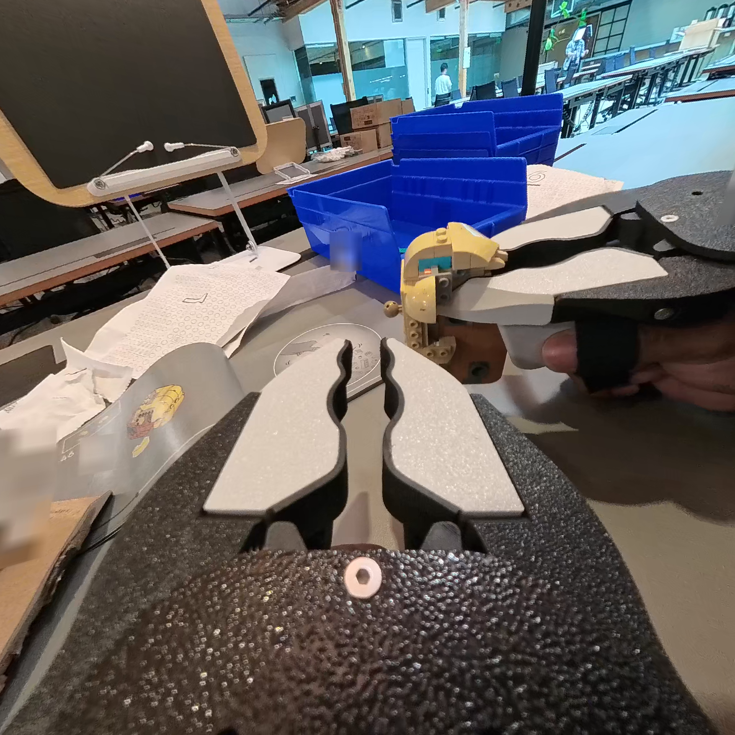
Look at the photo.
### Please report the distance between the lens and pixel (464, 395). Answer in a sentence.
The depth at pixel (464, 395) is 0.094 m.

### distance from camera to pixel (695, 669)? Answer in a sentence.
Pixel (695, 669) sits 0.115 m from the camera.

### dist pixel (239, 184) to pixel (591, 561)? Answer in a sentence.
Pixel (591, 561) lies at a distance from pixel (239, 184) of about 2.402 m.

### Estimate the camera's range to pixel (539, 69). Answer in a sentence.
The image puts pixel (539, 69) at a depth of 4.540 m.

